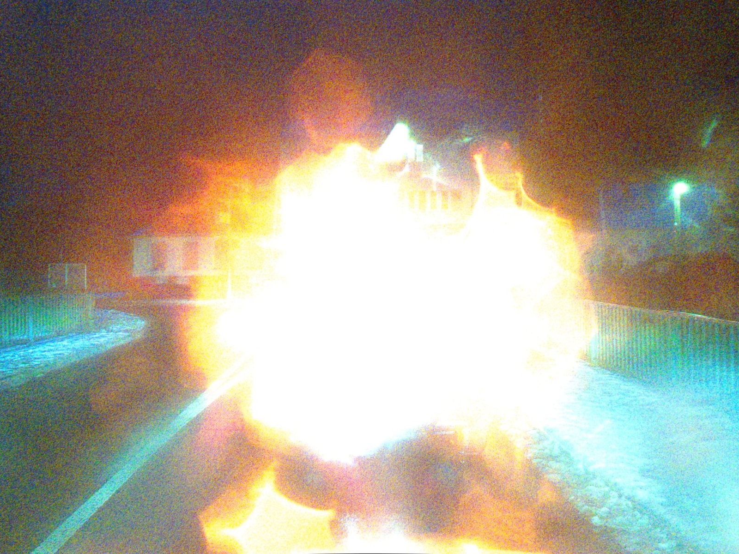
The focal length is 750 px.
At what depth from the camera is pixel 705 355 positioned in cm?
770

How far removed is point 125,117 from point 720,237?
235 feet

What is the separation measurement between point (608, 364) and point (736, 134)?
4002 millimetres

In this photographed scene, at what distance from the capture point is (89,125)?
74.8 meters

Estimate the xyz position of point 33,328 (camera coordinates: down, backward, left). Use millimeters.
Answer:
(935, -14289, 6451)

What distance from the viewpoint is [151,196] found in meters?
68.1

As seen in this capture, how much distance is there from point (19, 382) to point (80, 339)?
483 centimetres

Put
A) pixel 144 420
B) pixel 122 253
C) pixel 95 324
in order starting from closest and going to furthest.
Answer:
pixel 144 420 → pixel 95 324 → pixel 122 253

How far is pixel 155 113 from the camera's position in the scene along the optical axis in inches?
3011

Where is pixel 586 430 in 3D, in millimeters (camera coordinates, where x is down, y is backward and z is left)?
(1279, -6542, -1896)

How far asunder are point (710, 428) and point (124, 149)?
67.4 m

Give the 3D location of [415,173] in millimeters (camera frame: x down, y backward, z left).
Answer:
(-6648, -50091, -3099)

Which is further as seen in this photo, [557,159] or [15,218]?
[15,218]

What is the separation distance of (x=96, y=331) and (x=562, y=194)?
1060cm

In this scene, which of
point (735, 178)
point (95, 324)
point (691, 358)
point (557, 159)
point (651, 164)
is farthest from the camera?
point (95, 324)

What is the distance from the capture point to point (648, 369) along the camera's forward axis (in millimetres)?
9531

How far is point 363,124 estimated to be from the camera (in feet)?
170

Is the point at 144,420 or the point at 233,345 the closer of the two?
the point at 144,420

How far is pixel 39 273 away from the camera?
1990 centimetres

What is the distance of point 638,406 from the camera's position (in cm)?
763

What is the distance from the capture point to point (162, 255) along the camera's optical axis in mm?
51664

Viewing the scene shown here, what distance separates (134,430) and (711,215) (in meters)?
10.2

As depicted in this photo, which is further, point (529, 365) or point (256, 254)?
point (256, 254)
